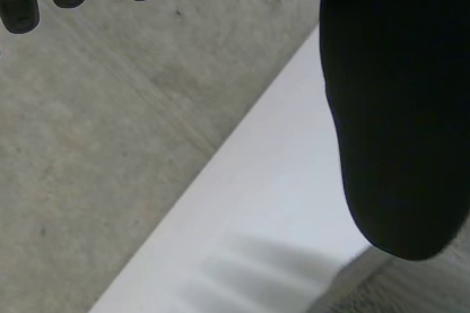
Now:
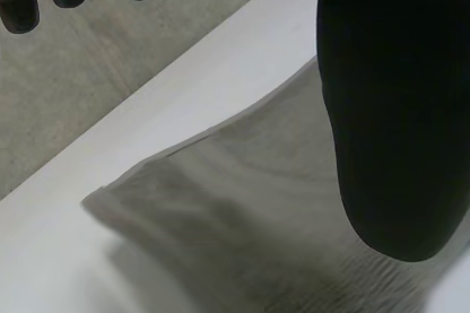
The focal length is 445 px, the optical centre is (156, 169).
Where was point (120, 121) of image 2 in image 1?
[215, 187]
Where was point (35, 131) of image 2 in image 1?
[113, 220]
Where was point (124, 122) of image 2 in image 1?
[222, 188]
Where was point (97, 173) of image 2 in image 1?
[210, 267]
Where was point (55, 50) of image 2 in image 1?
[118, 119]
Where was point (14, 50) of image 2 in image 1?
[70, 130]
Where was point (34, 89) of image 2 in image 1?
[102, 171]
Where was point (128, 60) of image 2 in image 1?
[204, 111]
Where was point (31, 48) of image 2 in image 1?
[89, 123]
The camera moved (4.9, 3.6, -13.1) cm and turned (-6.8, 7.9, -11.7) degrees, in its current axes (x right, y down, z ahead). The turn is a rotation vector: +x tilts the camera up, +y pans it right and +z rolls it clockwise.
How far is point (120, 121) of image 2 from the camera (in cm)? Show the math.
In image 1: (215, 187)
Lens distortion: small
With the camera's turn undone = (215, 187) rotated by (6.8, -7.9, 11.7) degrees = (154, 140)
Disparity in x = 154 - 120 = 34 px
Pixels from centre = 154 - 156 = -2 px
Depth = (focal length * move right - pixels from centre * move ahead) / disparity = (445 * 4.9 - (-2) * (-13.1)) / 34 = (2180.5 - 26.2) / 34 = 2154.3 / 34 = 63.4 cm
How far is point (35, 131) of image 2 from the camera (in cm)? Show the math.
In image 1: (113, 220)
Lens distortion: small
With the camera's turn undone = (113, 220) rotated by (6.8, -7.9, 11.7) degrees = (46, 152)
Disparity in y = 152 - 131 = 21 px
Pixels from centre = 152 - 169 = -17 px
Depth = (focal length * move down - pixels from centre * move ahead) / disparity = (445 * 3.6 - (-17) * (-13.1)) / 21 = (1602 - 222.7) / 21 = 1379.3 / 21 = 65.7 cm
